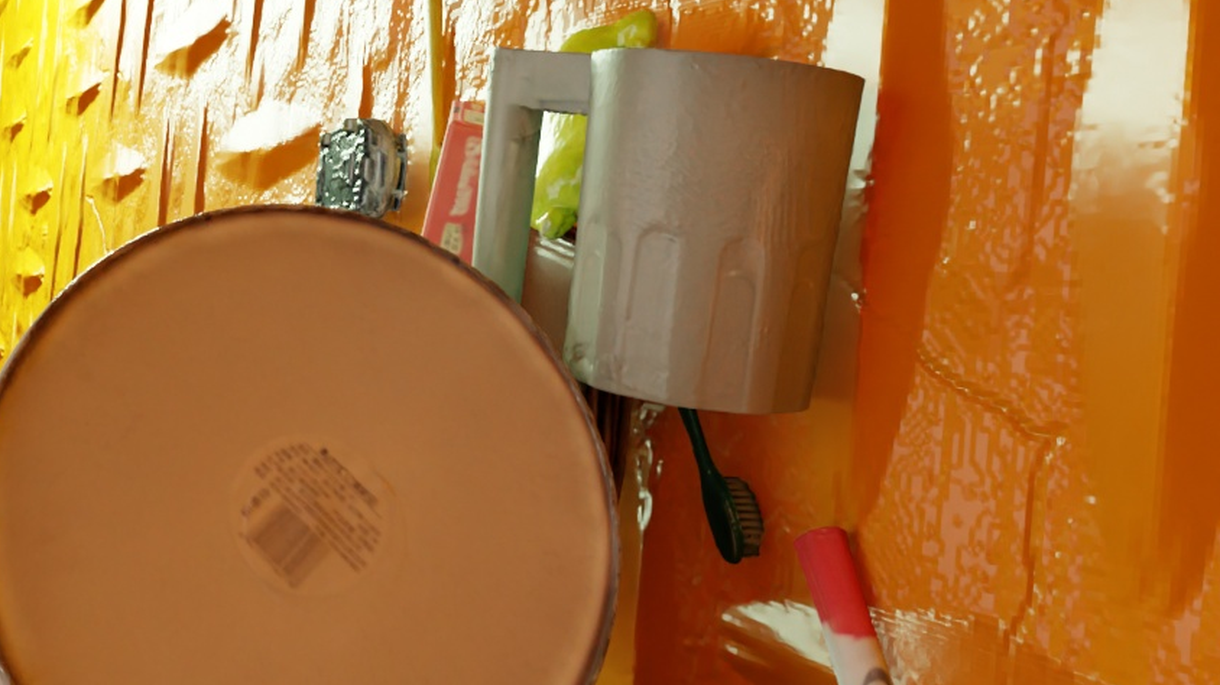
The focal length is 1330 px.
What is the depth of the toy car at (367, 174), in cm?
71.6
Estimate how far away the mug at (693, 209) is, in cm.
42.6
